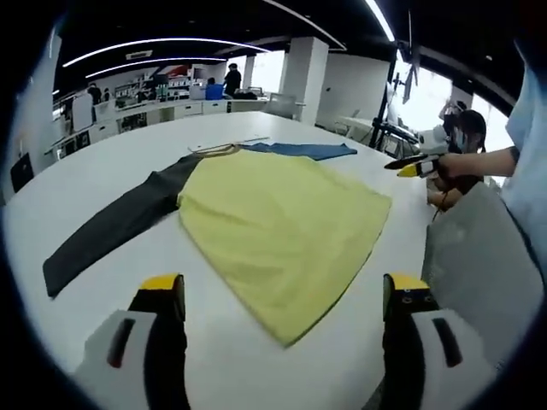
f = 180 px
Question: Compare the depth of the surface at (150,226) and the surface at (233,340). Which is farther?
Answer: the surface at (150,226)

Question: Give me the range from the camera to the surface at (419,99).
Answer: about 2.6 m

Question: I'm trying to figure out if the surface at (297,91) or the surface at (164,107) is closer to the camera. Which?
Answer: the surface at (164,107)

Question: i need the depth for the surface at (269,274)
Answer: about 0.2 m

